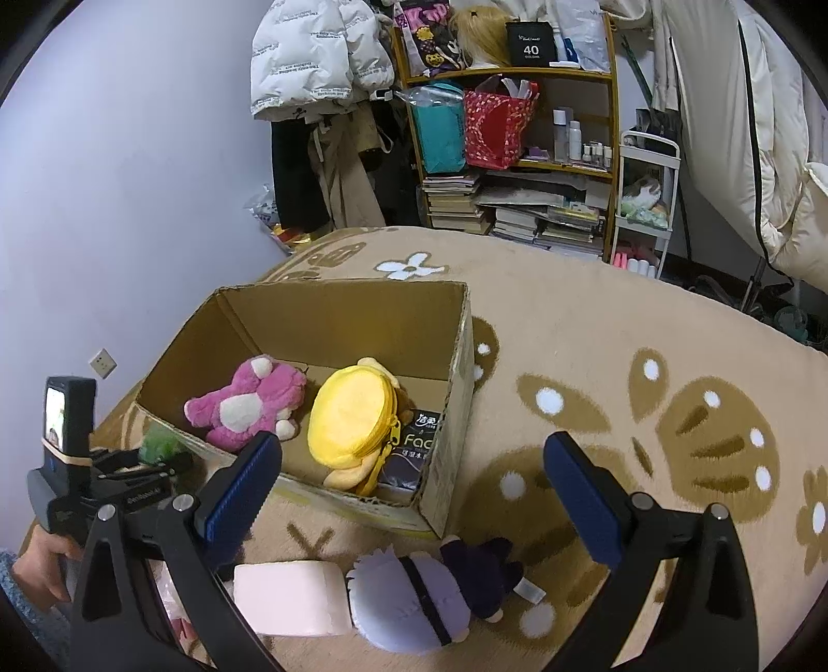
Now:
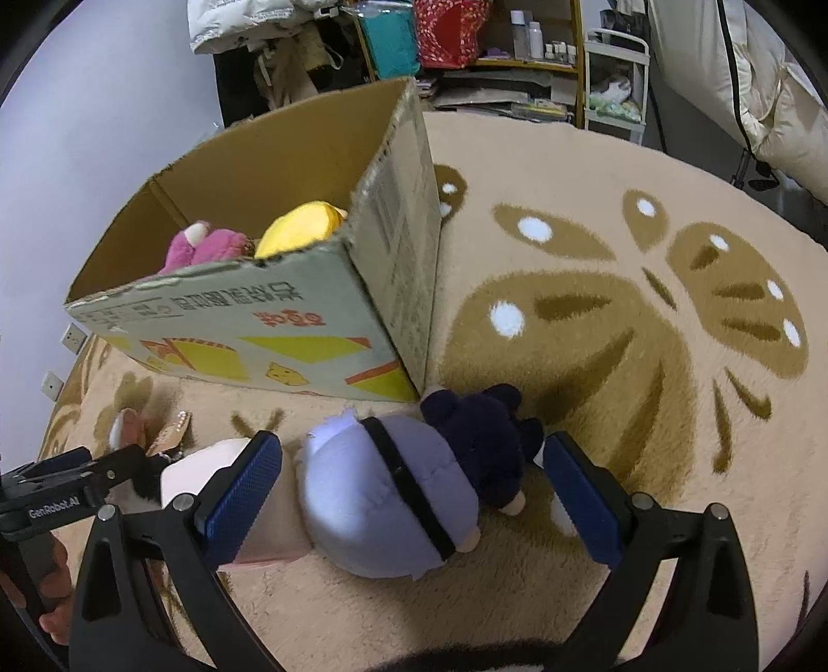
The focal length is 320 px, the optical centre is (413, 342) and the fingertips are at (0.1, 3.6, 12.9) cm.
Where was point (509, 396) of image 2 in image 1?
[503, 549]
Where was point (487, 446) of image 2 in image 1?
[480, 587]
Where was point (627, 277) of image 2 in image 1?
[617, 448]
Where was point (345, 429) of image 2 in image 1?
[388, 564]
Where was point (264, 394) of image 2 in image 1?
[316, 512]
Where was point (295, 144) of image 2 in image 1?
[357, 311]
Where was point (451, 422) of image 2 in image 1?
[460, 567]
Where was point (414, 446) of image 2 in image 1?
[434, 583]
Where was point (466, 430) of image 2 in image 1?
[469, 574]
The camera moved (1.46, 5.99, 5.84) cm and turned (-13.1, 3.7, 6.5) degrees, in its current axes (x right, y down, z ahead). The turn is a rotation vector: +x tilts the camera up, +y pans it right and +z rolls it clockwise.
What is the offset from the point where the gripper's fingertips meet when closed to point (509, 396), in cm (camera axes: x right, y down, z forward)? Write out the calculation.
In image 1: (503, 549)
Lens distortion: too large to triangulate
Estimated depth ≈ 14.1 cm
Right of the camera ≈ 4.5 cm
Down from the camera ≈ 2.5 cm
From the fingertips = (right, down, depth) − fingertips = (4.5, 2.5, 14.1) − (0.1, 3.6, 12.9) = (4.4, -1.1, 1.2) cm
Between the fingers? maybe
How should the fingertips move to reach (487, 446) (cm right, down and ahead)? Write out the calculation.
In image 1: (480, 587)
Lens distortion: too large to triangulate
Estimated depth ≈ 11.5 cm
Right of the camera ≈ 2.8 cm
Down from the camera ≈ 4.0 cm
From the fingertips = (right, down, depth) − fingertips = (2.8, 4.0, 11.5) − (0.1, 3.6, 12.9) = (2.7, 0.4, -1.4) cm
Between the fingers? maybe
